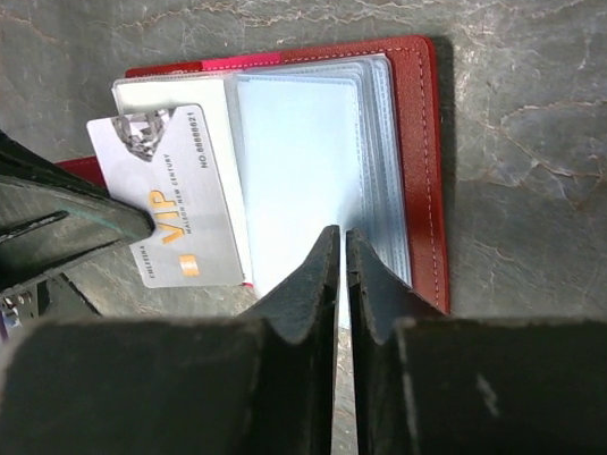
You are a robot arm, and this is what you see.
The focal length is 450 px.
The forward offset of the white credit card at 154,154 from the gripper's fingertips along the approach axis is 2.1 in.
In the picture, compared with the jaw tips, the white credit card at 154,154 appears higher.
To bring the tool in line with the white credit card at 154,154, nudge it left.
